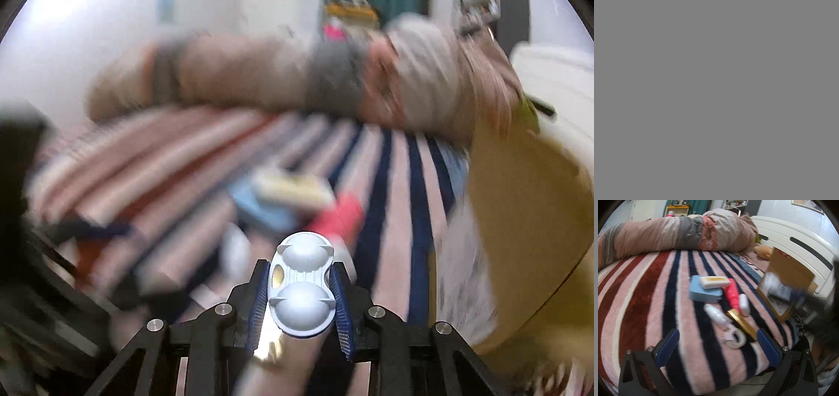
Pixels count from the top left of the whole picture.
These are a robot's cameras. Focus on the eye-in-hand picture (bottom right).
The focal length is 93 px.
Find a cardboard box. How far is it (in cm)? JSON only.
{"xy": [787, 278], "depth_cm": 19.1}
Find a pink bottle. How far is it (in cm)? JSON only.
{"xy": [731, 293], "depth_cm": 24.4}
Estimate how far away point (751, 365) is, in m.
0.139
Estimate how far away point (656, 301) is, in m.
0.183
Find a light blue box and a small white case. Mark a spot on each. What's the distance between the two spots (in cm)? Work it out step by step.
Light blue box: pixel (703, 292), depth ~ 21.1 cm
Small white case: pixel (744, 305), depth ~ 21.1 cm
Offset in the image plane ~ 9.9 cm
Depth offset = 21.1 - 21.1 = 0.0 cm
Distance = sqrt(offset in the image plane**2 + depth offset**2) = sqrt(9.9**2 + 0.0**2) = 9.9 cm
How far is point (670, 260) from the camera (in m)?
0.356
